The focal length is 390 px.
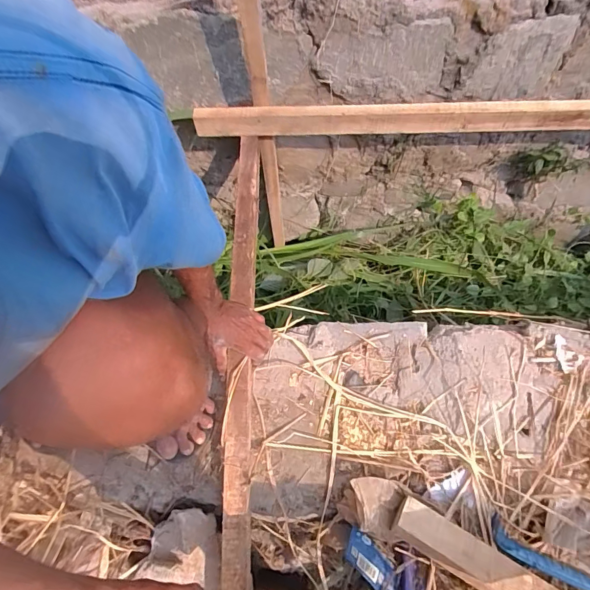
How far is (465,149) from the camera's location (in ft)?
3.838

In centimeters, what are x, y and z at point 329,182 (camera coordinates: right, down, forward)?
(11.0, -36.3, 126.9)

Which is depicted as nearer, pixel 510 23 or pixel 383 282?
pixel 510 23

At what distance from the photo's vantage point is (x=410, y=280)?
1384 millimetres

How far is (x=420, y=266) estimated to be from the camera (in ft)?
4.409

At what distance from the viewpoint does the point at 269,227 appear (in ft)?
4.541

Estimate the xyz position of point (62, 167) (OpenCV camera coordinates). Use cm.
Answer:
(-10.2, -5.6, 17.2)

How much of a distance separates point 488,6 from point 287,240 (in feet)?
2.854

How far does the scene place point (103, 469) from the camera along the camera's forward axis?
26.03 inches

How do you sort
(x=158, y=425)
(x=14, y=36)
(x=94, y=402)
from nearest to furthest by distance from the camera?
1. (x=14, y=36)
2. (x=94, y=402)
3. (x=158, y=425)

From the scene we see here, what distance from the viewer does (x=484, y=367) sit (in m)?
0.739

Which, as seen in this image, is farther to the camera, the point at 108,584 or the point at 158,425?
the point at 108,584

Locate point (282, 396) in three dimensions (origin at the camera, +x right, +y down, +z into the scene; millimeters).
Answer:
(-24, 189, 722)

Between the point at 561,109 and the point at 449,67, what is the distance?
0.284m

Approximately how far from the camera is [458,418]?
0.683 m

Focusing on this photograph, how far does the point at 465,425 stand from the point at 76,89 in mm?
715

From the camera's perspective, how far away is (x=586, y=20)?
37.36 inches

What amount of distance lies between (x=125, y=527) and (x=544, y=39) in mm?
1389

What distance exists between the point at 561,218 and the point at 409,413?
120.0 cm

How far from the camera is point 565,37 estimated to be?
972mm

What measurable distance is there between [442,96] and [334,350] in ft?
2.536

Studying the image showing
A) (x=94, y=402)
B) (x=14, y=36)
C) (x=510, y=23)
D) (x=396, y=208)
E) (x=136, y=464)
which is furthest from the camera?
(x=396, y=208)
